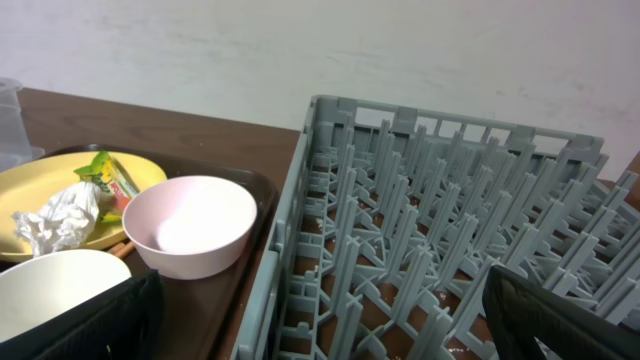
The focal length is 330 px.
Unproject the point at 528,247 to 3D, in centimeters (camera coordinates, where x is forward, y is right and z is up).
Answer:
(28.8, 18.9, -6.2)

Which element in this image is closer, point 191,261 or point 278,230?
point 278,230

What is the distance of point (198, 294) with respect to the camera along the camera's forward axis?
281 millimetres

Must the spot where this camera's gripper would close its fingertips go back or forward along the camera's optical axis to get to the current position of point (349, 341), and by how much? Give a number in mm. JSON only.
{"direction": "forward", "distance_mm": 111}

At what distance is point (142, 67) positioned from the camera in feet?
1.887

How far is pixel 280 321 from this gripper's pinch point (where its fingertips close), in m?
0.179

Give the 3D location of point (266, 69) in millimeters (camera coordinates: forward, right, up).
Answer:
(559, -87, 188)

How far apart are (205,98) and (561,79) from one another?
619 millimetres

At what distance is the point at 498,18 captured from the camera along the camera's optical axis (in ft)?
1.668

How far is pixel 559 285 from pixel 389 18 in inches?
17.37

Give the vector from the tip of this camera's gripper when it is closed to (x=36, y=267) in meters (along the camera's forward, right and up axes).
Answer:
(0.090, -0.161, -0.016)

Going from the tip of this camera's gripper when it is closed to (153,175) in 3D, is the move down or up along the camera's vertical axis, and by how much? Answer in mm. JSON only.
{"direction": "up", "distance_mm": 39}

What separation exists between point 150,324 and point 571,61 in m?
0.679

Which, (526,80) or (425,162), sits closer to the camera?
(425,162)

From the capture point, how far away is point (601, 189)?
494 millimetres

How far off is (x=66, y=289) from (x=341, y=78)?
48.0cm

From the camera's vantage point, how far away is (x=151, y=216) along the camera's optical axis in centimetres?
31.8

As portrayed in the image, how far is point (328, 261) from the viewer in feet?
1.041

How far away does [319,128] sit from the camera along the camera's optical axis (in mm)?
516

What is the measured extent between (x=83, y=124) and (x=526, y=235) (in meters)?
0.630

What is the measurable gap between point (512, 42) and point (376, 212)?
37.8cm

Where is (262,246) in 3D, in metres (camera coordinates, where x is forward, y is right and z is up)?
(0.344, -0.058, -0.072)

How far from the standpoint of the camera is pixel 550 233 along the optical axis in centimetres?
39.4

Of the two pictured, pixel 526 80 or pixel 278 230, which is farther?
pixel 526 80

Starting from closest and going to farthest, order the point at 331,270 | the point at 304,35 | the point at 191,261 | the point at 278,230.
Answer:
the point at 278,230 → the point at 191,261 → the point at 331,270 → the point at 304,35

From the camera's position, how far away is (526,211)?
45.3 centimetres

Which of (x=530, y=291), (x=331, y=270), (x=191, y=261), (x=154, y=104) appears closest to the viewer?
(x=530, y=291)
